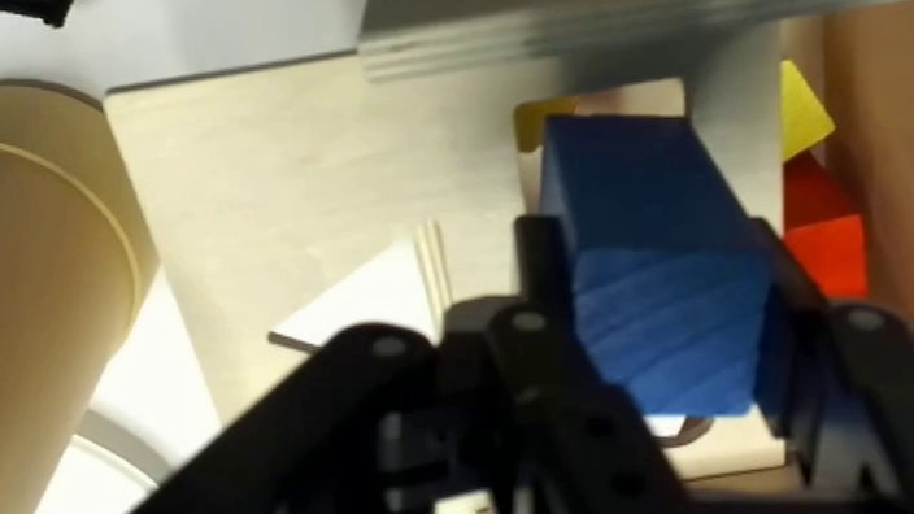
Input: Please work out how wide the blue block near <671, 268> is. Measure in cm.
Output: 3.0
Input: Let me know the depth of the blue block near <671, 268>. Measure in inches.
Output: 5.5
